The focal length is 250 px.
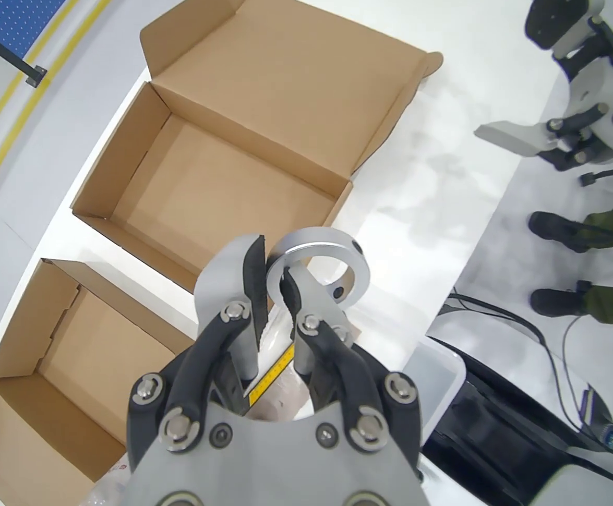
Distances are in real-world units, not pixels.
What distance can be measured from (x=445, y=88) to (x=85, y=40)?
2.164m

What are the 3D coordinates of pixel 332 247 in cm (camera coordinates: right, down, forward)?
(1.1, -0.3, 11.5)

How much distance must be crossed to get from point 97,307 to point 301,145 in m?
0.391

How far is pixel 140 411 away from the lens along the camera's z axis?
0.201 feet

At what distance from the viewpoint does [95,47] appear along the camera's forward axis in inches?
52.60

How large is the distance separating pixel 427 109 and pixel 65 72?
2.132m

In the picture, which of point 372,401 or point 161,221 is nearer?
point 372,401

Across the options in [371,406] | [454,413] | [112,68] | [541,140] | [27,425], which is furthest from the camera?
[112,68]

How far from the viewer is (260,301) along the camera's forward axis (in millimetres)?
113

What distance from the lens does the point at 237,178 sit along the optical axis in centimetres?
37.3

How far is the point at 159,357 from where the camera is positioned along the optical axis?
346 millimetres

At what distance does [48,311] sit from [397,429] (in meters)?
0.491

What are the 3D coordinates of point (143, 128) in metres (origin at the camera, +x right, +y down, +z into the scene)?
(-0.244, -0.189, 0.350)

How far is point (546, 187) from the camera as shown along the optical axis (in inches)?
43.31

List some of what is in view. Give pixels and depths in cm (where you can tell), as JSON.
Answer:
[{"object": "metal ring", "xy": [315, 239]}, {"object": "yellow ruled strip", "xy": [274, 371], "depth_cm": 33.5}]

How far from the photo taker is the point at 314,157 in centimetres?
30.6

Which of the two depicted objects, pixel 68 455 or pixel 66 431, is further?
pixel 66 431

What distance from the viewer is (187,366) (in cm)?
7.0
